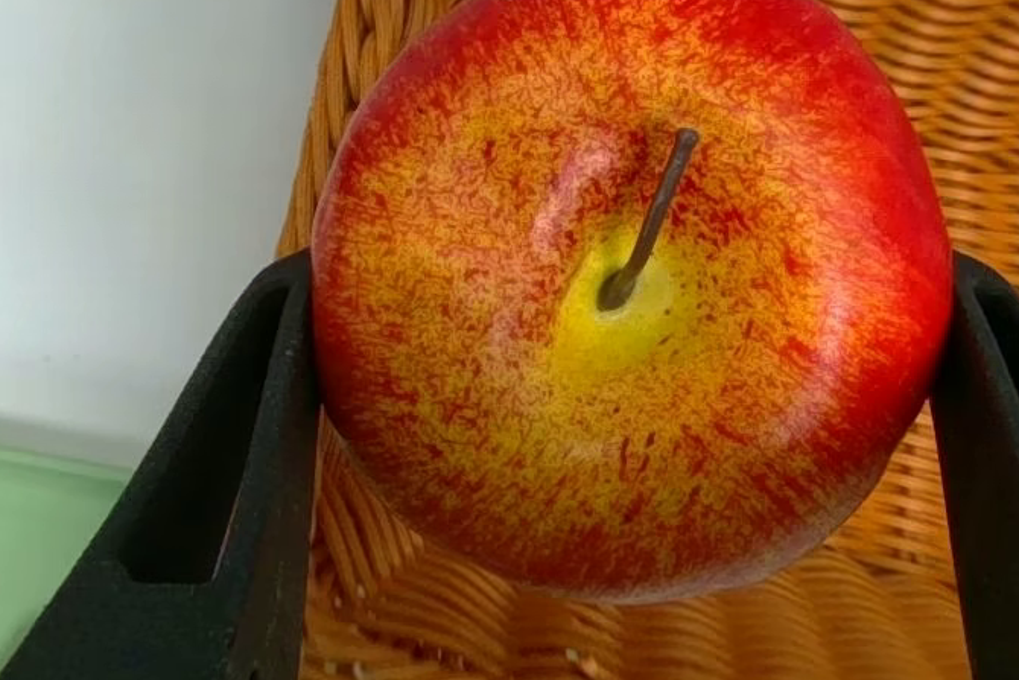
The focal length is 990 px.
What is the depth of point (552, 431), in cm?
9.9
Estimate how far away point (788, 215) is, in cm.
9.7
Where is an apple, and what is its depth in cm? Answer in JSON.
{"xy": [625, 426], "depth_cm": 9.8}
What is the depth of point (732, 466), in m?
0.098
